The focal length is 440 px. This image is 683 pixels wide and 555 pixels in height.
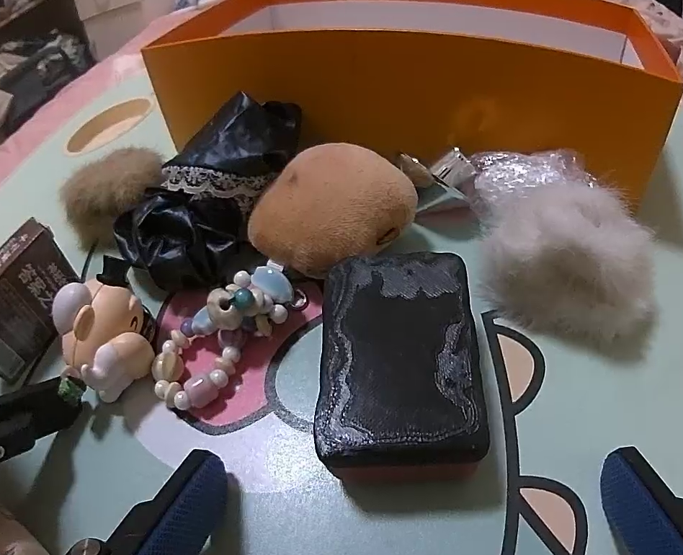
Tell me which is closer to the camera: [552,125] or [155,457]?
[155,457]

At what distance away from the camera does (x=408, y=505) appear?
0.10m

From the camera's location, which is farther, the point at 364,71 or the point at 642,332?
the point at 364,71

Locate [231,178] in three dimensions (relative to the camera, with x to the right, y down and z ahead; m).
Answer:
(-0.037, -0.033, 0.143)

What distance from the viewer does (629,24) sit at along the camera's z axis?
180 mm

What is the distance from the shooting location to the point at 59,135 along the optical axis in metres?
0.30

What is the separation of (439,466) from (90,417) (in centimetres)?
11.5

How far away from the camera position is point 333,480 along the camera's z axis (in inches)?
4.15

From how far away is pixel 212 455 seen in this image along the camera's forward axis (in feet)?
0.34

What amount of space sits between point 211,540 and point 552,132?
0.17m

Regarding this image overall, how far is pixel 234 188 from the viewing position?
14.5 cm

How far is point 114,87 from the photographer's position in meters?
0.35

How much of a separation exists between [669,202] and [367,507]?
0.18 m

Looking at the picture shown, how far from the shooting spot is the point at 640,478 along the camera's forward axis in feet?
0.24

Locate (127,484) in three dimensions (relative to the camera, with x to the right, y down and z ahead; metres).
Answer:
(-0.067, 0.059, 0.111)

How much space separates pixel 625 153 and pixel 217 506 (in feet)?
0.57

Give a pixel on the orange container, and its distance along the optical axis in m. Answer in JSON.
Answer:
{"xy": [415, 89], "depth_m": 0.152}

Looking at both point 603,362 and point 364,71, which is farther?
point 364,71
